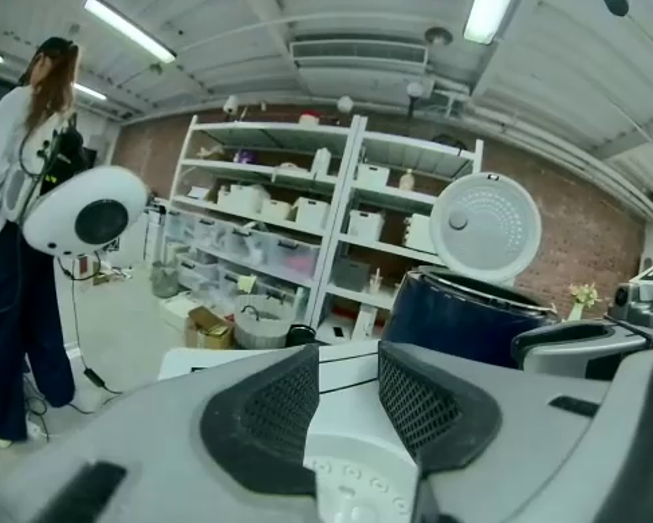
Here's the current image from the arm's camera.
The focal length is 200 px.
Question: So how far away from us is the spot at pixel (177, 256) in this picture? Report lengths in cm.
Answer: 174.8 centimetres

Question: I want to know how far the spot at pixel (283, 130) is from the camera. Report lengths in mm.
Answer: 1622 millimetres

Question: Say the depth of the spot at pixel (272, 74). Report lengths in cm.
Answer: 197.8 centimetres

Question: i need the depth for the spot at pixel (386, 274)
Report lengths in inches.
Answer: 78.7 inches

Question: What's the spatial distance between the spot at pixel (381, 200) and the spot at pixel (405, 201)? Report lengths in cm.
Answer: 29.0 centimetres

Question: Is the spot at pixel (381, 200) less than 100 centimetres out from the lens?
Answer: no

